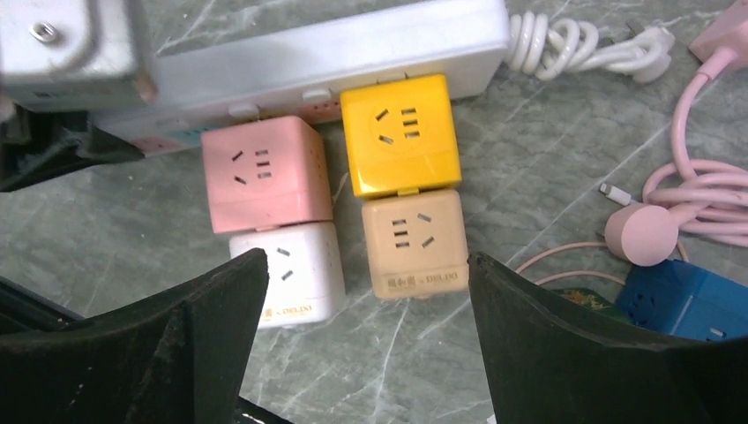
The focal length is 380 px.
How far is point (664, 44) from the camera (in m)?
0.23
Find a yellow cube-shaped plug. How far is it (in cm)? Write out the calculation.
Pixel: (400, 139)
Edges: (391, 83), (409, 193)
Apparent size = sqrt((409 - 391)**2 + (193 - 83)**2) = 111 px
Actual size ~ 6.1 cm
Depth = focal length * actual size / apparent size = 380 * 6.1 / 111 = 20.9 cm
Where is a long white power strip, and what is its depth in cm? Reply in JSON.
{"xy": [279, 74], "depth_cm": 20.0}
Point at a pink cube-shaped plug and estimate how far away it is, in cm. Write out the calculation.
Pixel: (263, 156)
Edges: (207, 181), (326, 166)
Apparent size = sqrt((326 - 207)**2 + (181 - 166)**2) = 120 px
Actual size ~ 7.2 cm
Depth = focal length * actual size / apparent size = 380 * 7.2 / 120 = 22.8 cm
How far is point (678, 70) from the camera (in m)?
0.25
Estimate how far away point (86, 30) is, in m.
0.11
